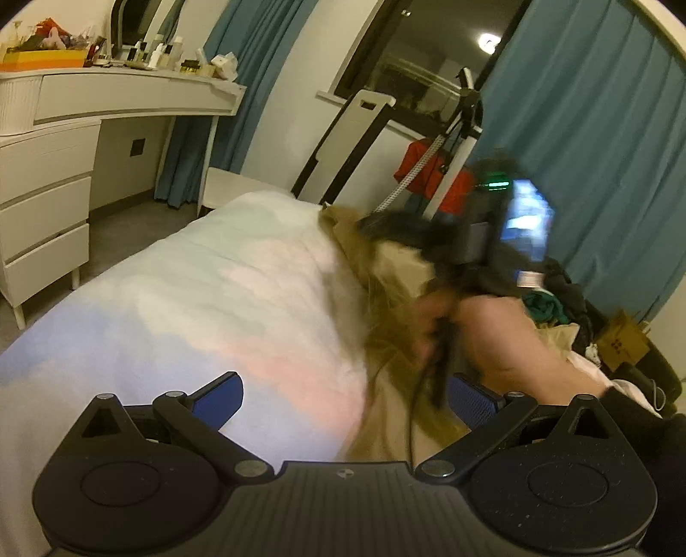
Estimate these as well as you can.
If I'm looking through this camera, how far away is the bed at [193, 300]?
(a) 69 mm
(b) 133 mm
(c) 257 mm
(d) 495 mm
Answer: (c)
Which is at a greater distance from the camera, point [470, 216] or point [351, 331]?
(a) point [351, 331]
(b) point [470, 216]
Answer: (a)
Give the depth of point [589, 136] relative to the camera.
(a) 2018 mm
(b) 1076 mm
(c) 7102 mm
(d) 3786 mm
Answer: (b)
Depth reading at point [115, 216]?
(a) 2249 mm
(b) 1359 mm
Answer: (b)
